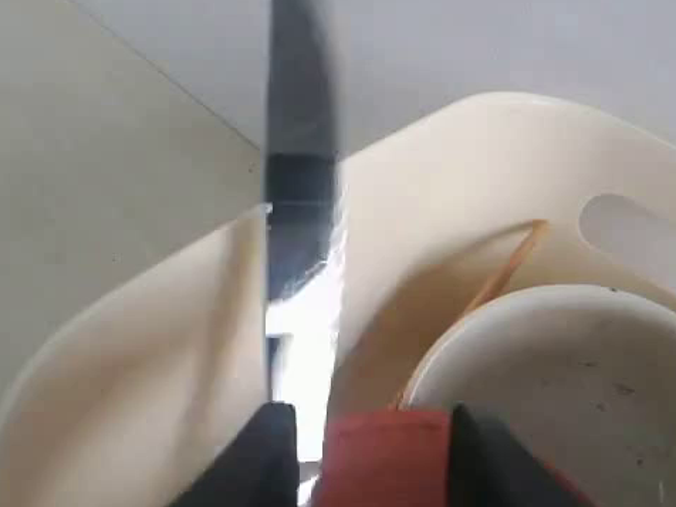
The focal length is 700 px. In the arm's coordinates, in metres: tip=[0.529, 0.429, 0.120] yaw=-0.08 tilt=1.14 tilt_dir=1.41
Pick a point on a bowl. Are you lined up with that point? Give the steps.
Bowl: pixel (602, 428)
Going straight down, the gripper lands: below the image
Offset right in the image ≈ 0.115 m
Offset up in the image ≈ 0.087 m
Image right, in the arm's axes = (cos(yaw), sin(yaw)) = (cos(-0.08), sin(-0.08)) = (0.997, -0.080)
Image up, in the arm's axes = (-sin(yaw), cos(yaw)) = (0.080, 0.997)
Move = offset right × image right + offset up × image up = 0.115 × (0.997, -0.080) + 0.087 × (0.080, 0.997) = (0.122, 0.078) m
Target = tip + move = (0.529, 0.429) + (0.122, 0.078) = (0.651, 0.507) m
Length of the move = √(0.122² + 0.078²) = 0.145 m
Lined up (within 0.02 m)? 0.145 ≥ 0.02, so no
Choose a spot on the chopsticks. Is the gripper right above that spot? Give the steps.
Chopsticks: pixel (500, 276)
Going straight down, the gripper lands: below the image
Offset right in the image ≈ 0.074 m
Offset up in the image ≈ 0.142 m
Image right, in the arm's axes = (cos(yaw), sin(yaw)) = (cos(-0.08), sin(-0.08)) = (0.997, -0.080)
Image up, in the arm's axes = (-sin(yaw), cos(yaw)) = (0.080, 0.997)
Move = offset right × image right + offset up × image up = 0.074 × (0.997, -0.080) + 0.142 × (0.080, 0.997) = (0.085, 0.136) m
Target = tip + move = (0.529, 0.429) + (0.085, 0.136) = (0.614, 0.565) m
Length of the move = √(0.085² + 0.136²) = 0.160 m
Lined up (within 0.02 m)? 0.160 ≥ 0.02, so no
